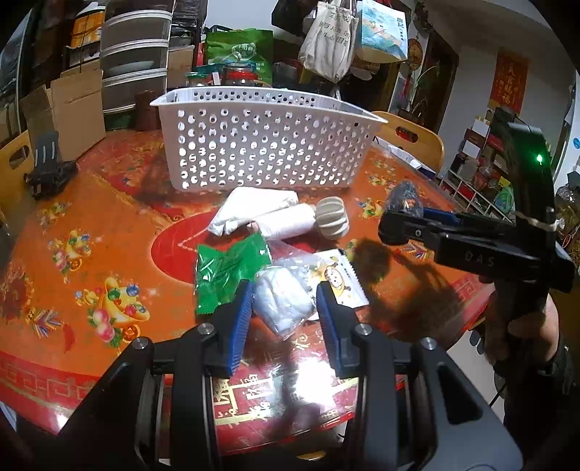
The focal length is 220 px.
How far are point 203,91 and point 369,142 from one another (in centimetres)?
30.0

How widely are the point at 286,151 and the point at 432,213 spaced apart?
17.9 cm

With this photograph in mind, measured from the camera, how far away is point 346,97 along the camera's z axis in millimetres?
986

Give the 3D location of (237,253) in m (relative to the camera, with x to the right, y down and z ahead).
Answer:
(-0.038, 0.020, 0.179)

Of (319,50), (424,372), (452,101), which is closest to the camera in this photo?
(424,372)

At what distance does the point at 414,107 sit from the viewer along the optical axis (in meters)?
1.802

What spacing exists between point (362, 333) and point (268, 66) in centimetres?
133.6

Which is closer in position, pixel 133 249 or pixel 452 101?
pixel 133 249

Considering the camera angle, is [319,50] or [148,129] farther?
[319,50]

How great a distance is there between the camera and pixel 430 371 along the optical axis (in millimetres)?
47

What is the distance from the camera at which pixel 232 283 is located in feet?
0.529

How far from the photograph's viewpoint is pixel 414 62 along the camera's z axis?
1.569 metres

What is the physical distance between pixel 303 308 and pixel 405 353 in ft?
0.187

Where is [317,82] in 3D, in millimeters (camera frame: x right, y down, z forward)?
(175, -768, 979)

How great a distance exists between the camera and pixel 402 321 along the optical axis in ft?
0.573

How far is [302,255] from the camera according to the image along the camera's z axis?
0.639ft

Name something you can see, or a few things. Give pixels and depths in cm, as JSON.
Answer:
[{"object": "white soft packet", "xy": [283, 301], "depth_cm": 10.7}]

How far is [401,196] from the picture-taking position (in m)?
0.188
